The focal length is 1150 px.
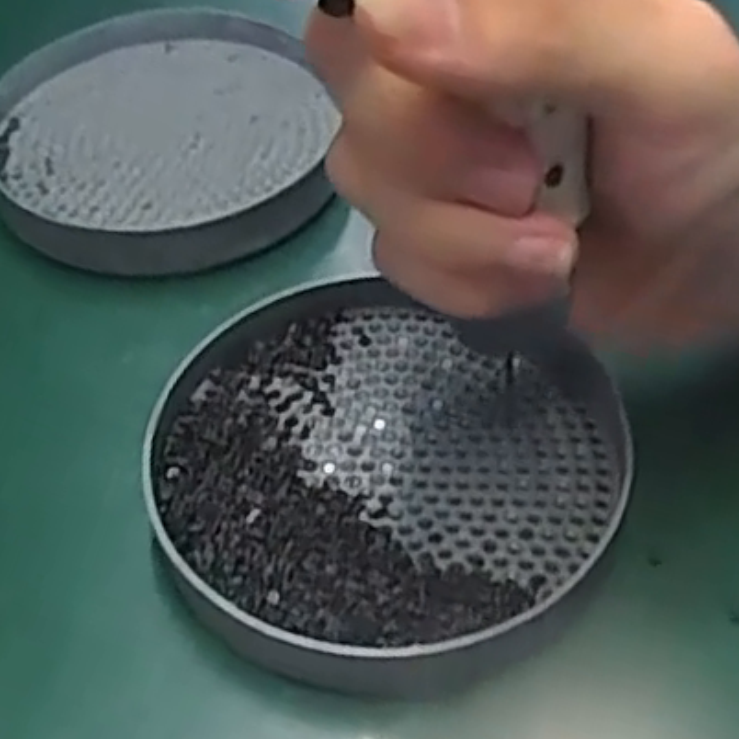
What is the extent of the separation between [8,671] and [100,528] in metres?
0.041

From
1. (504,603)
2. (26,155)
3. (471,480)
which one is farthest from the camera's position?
(26,155)

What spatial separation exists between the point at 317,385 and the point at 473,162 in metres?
0.107

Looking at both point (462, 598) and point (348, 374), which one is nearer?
point (462, 598)

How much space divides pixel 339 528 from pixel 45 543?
7.3 cm

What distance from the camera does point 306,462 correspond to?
0.290 meters

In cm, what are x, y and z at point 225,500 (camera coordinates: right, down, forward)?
(-3.5, 3.2, 28.0)

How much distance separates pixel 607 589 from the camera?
0.864 feet

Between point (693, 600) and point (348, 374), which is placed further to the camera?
point (348, 374)

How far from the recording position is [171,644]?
264 mm

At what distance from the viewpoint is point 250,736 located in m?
0.249

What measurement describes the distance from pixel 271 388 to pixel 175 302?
53mm

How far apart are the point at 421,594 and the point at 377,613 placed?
1.2 centimetres

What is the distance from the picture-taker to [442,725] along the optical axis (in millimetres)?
248

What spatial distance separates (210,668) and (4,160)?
0.645 ft

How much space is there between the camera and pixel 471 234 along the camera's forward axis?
8.77 inches

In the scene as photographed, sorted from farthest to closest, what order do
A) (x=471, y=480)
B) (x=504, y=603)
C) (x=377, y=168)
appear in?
1. (x=471, y=480)
2. (x=504, y=603)
3. (x=377, y=168)

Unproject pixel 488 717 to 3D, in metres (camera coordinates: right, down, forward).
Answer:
(0.026, 0.076, 0.246)

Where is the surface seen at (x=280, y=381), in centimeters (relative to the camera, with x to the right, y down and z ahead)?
(-2.4, 0.3, 30.8)

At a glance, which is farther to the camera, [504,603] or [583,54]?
[504,603]

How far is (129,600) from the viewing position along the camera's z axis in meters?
0.272

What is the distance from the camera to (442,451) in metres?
0.291

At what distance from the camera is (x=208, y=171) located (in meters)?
0.369
